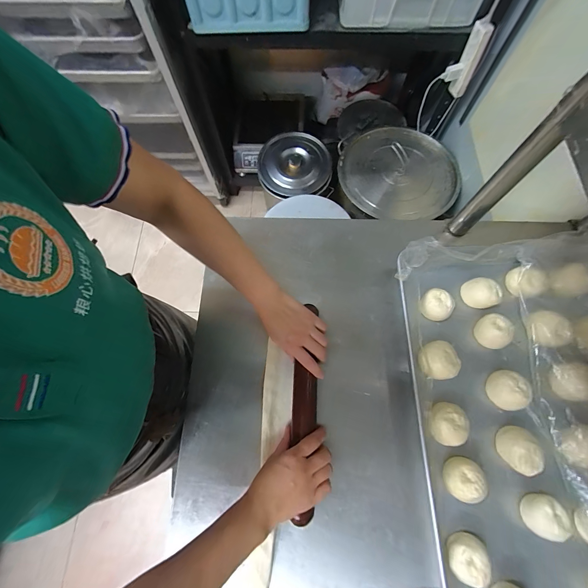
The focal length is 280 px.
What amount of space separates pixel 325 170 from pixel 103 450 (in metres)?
1.19

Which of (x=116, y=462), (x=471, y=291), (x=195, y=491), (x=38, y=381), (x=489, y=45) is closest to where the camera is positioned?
(x=38, y=381)

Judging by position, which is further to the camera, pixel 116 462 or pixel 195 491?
pixel 195 491

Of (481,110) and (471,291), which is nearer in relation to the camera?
(471,291)

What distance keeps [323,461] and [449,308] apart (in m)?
0.32

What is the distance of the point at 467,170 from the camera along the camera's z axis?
1115 mm

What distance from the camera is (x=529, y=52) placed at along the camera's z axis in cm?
77.6

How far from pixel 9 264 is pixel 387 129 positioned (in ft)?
4.34

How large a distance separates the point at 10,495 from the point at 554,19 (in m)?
1.26

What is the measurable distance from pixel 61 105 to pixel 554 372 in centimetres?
71.8

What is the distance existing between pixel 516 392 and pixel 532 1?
90.9cm

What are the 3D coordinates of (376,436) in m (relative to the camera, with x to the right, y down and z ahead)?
(0.136, 0.237, 0.461)

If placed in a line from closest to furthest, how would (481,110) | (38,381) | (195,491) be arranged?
(38,381) → (195,491) → (481,110)

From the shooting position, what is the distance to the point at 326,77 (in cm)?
141.1

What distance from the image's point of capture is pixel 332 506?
0.43 metres

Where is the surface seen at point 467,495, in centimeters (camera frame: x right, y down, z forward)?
(25.0, 29.1, 40.1)

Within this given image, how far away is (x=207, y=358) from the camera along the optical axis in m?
0.80

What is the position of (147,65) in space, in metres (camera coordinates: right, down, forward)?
(-0.478, -0.745, 0.906)

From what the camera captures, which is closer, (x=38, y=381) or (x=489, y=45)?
(x=38, y=381)

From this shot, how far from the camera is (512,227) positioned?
583 millimetres

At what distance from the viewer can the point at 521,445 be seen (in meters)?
0.42

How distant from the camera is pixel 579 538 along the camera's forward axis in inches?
16.38

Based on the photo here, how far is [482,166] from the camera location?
3.483 feet
